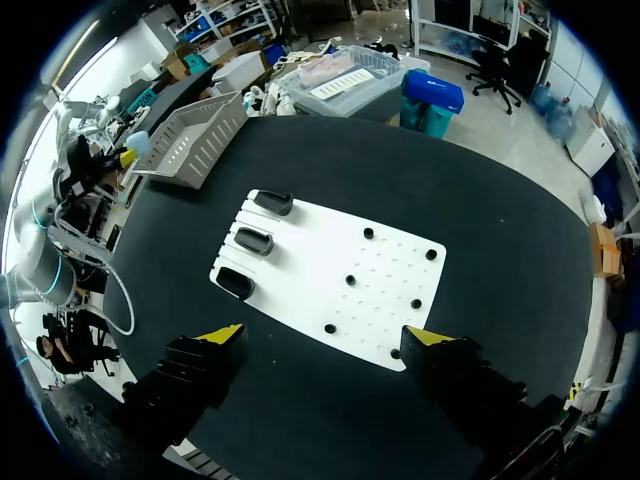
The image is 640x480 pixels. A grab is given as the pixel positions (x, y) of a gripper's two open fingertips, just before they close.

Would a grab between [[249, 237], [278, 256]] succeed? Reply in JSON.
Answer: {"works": false, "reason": "finger_hits_object"}

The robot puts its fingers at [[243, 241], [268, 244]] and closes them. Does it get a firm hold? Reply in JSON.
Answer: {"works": false, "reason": "too_narrow"}

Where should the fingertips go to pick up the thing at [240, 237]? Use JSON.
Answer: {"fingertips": [[252, 261], [267, 229]]}

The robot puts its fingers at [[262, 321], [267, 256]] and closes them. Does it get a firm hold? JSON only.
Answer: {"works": false, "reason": "slips"}

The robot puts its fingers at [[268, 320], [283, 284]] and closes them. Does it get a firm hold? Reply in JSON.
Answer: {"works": false, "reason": "misses"}

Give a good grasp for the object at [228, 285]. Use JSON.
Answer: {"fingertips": [[235, 300], [250, 267]]}

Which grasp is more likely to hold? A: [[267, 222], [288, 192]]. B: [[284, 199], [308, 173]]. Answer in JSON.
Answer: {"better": "A", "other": "finger_hits_object"}

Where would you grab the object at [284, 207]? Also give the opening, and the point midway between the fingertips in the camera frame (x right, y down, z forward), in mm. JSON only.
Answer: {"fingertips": [[270, 221], [285, 192]], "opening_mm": 48, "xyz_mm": [-65, -62, 287]}

